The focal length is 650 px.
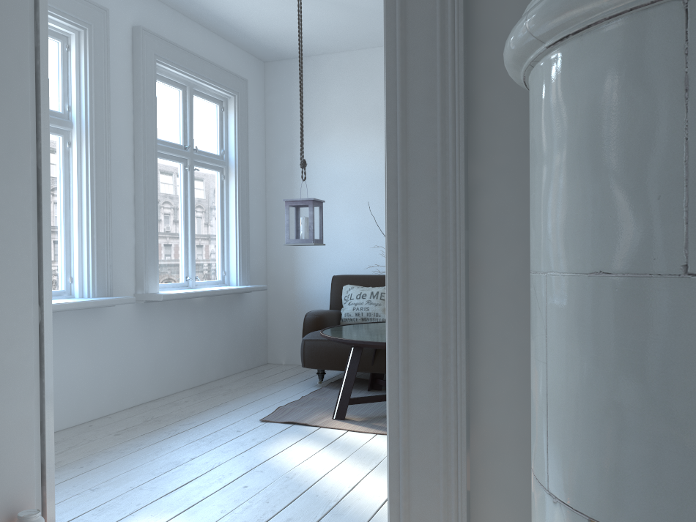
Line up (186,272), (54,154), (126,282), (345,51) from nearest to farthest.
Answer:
(54,154) < (126,282) < (186,272) < (345,51)

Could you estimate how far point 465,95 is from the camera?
1373mm

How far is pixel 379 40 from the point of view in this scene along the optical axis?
18.1ft

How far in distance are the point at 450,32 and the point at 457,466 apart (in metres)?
0.91

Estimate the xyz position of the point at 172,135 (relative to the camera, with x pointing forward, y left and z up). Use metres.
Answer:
(4.86, 1.31, 0.94)

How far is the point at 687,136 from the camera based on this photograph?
0.73 meters

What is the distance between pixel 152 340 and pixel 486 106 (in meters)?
3.62

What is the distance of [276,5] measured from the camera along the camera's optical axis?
4717mm

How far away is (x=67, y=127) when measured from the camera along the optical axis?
3816mm

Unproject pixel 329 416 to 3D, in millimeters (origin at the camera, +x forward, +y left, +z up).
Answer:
(3963, 114, -955)

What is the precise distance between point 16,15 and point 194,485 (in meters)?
1.94

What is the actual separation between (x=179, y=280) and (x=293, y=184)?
1.54 metres

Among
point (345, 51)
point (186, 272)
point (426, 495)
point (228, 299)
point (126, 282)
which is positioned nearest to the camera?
point (426, 495)

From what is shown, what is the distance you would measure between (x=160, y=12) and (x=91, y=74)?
3.22ft

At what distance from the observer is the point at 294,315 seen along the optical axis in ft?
19.6

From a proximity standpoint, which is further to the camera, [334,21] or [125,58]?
[334,21]

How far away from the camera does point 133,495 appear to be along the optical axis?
8.74ft

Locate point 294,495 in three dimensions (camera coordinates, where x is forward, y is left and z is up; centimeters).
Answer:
(266, 22, -97)

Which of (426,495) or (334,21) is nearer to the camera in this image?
(426,495)

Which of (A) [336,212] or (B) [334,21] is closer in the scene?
(B) [334,21]

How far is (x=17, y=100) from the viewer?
2077mm

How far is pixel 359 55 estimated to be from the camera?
5725 millimetres

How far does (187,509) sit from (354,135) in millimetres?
3898
